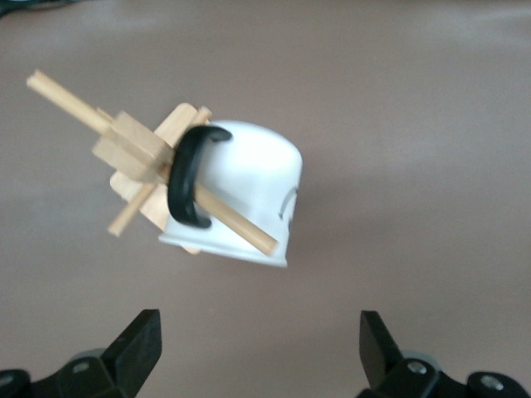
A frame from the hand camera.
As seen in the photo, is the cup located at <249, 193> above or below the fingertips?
above

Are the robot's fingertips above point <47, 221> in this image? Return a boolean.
false

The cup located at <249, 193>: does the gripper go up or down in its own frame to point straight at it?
up

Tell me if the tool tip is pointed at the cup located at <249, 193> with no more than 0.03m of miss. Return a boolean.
false

